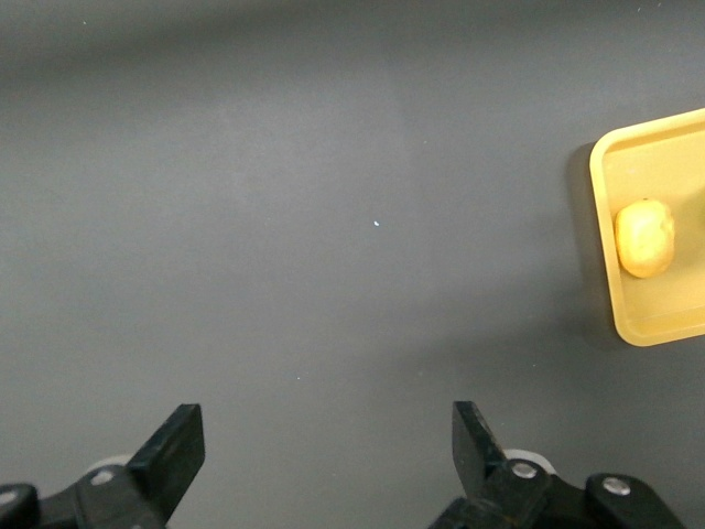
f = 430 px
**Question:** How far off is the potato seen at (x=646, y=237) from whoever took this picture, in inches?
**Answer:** 18.8 in from the camera.

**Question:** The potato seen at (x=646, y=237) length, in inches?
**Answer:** I make the potato seen at (x=646, y=237) about 3.5 in.

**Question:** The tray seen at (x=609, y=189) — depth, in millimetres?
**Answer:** The camera is 515 mm from the tray seen at (x=609, y=189).

